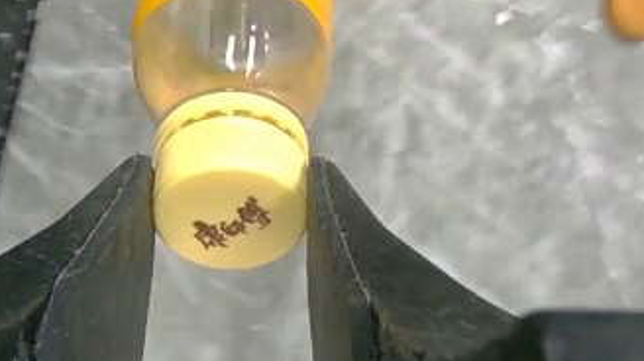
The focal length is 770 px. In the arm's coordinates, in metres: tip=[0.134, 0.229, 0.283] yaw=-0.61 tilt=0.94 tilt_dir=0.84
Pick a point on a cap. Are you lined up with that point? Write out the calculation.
Cap: pixel (230, 148)
Where the gripper would land if lowered vertically: (228, 179)
Error right in the image ≈ 0.000 m
Error up in the image ≈ 0.006 m
Image right, in the arm's axes = (cos(yaw), sin(yaw)) = (cos(-0.61), sin(-0.61)) = (0.820, -0.573)
Image up, in the arm's axes = (-sin(yaw), cos(yaw)) = (0.573, 0.820)
Move = error right × image right + error up × image up = 0.000 × (0.820, -0.573) + 0.006 × (0.573, 0.820) = (0.003, 0.005) m
Target = tip + move = (0.134, 0.229) + (0.003, 0.005) = (0.137, 0.234) m
Length of the move = √(0.003² + 0.005²) = 0.006 m
Lined up (within 0.02 m)? 0.006 < 0.02, so yes
